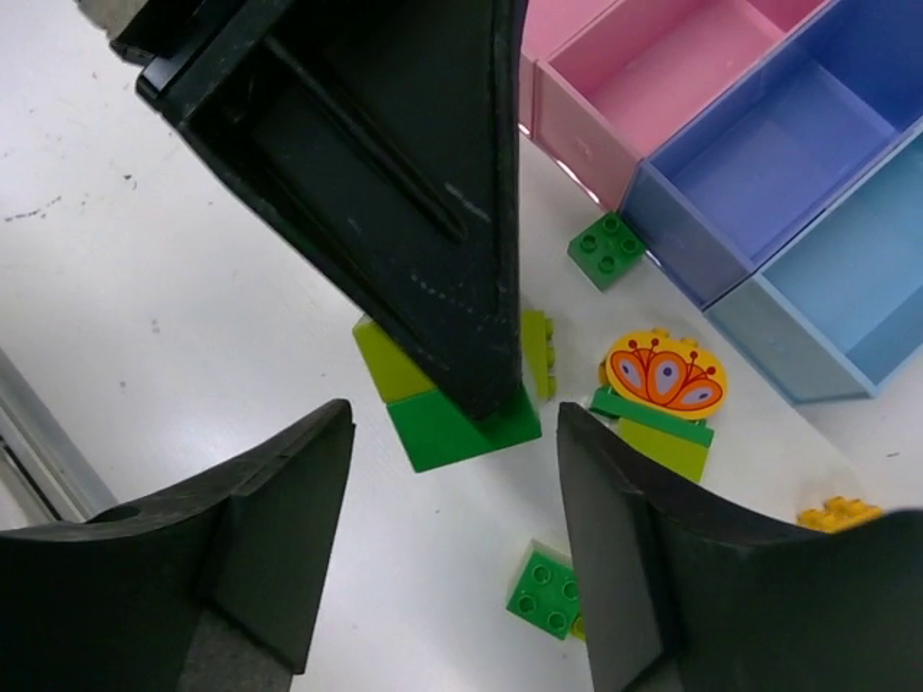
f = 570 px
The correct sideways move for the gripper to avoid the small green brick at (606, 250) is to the left.
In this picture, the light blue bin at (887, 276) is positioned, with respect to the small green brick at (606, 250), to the right.
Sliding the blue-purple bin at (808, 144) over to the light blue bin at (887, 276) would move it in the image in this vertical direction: down.
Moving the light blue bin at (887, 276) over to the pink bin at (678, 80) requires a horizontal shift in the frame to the left.
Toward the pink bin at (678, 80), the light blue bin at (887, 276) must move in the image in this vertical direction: up.
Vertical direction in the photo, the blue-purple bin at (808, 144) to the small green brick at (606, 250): down.
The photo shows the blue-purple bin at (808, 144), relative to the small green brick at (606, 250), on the right.
